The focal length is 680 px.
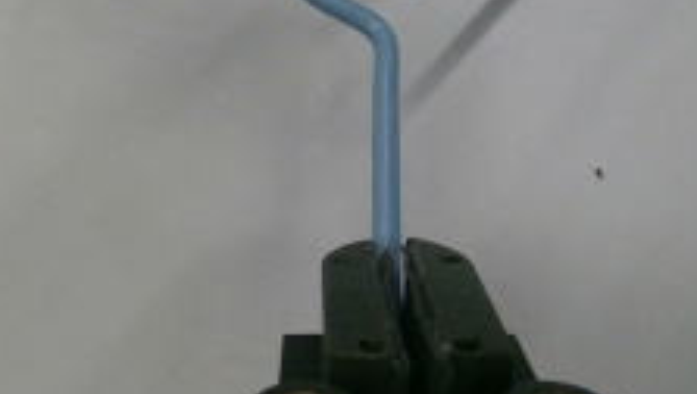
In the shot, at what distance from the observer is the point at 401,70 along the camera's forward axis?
5.93 inches

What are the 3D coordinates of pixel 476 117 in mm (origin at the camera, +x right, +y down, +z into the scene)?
(27, -16, 145)

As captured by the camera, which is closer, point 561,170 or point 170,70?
point 561,170

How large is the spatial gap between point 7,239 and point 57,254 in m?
0.014

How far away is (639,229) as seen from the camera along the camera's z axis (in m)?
0.134

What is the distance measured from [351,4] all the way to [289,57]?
0.059ft

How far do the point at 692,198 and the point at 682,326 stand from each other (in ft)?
0.082

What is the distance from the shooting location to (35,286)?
0.494 ft

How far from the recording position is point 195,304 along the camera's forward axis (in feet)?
0.471

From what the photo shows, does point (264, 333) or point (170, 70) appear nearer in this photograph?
point (264, 333)

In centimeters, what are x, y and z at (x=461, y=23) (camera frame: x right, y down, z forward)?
(2.4, -3.7, 15.1)

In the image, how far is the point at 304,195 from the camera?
0.480 ft

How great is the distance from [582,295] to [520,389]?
0.230ft

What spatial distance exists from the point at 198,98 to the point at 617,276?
3.83 inches

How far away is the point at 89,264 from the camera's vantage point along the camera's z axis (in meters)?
0.150

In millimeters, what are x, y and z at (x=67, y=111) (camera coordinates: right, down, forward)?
(-67, -20, 161)

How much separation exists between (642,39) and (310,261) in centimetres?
8.2

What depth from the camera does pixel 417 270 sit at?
0.293 feet

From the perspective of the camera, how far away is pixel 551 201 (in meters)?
0.138

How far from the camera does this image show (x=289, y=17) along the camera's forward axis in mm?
159
